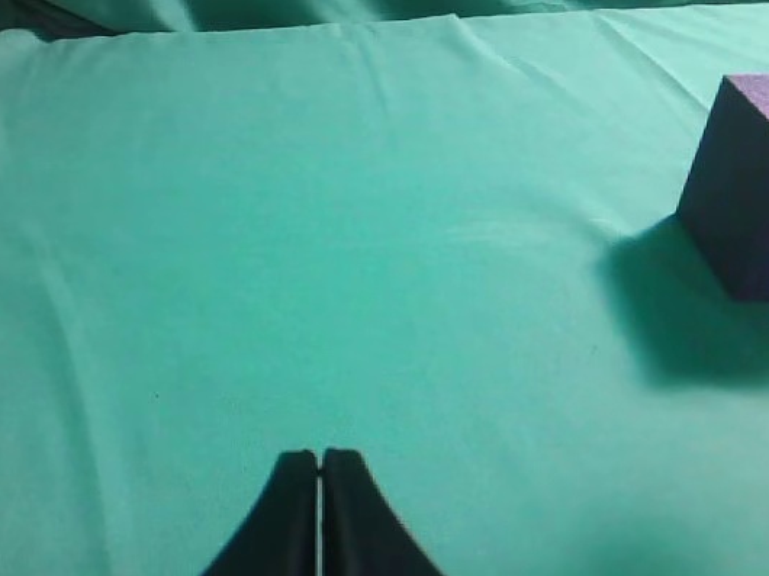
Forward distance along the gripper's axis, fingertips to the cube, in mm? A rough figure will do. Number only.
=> 232
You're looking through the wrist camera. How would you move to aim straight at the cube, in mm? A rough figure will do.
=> right: 191, up: 11
